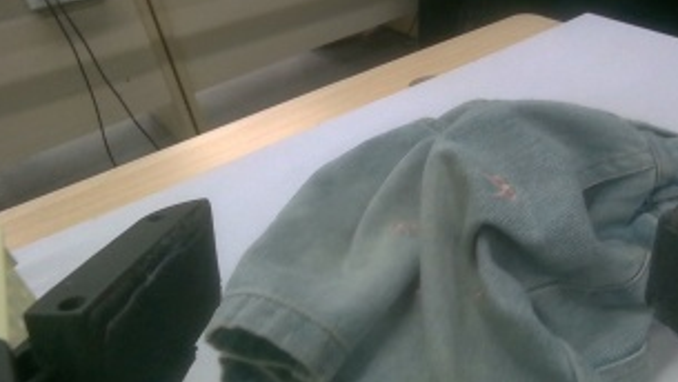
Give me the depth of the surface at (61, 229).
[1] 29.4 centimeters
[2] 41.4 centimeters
2
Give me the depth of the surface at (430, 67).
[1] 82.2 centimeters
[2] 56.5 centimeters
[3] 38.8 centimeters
2
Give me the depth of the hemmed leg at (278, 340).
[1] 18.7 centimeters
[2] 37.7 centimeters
1
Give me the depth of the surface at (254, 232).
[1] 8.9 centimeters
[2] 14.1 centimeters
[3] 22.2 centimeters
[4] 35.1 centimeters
4
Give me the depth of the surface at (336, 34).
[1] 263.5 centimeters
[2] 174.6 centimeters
2
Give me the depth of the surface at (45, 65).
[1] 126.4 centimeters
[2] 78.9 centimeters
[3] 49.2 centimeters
1
